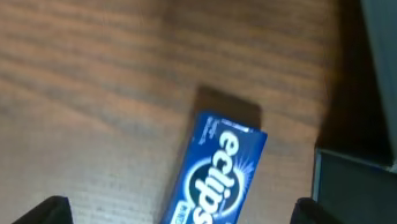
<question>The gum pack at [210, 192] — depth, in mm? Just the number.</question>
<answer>199</answer>
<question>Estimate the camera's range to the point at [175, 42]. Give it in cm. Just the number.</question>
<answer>21.9</answer>
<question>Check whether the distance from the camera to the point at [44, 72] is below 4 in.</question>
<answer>nope</answer>
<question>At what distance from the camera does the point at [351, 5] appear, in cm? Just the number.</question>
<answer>22.5</answer>
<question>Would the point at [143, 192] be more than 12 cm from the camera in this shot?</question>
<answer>yep</answer>
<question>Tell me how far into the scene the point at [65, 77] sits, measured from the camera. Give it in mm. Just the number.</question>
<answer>215</answer>
